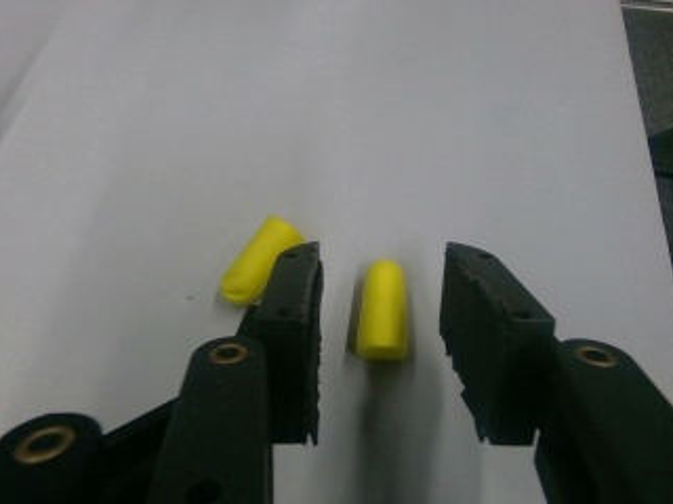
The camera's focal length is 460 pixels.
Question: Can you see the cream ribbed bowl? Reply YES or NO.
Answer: NO

Question: Where in the image do you see a yellow earplug, and how far from the camera (in millimetres)?
Answer: (381, 309), 110 mm

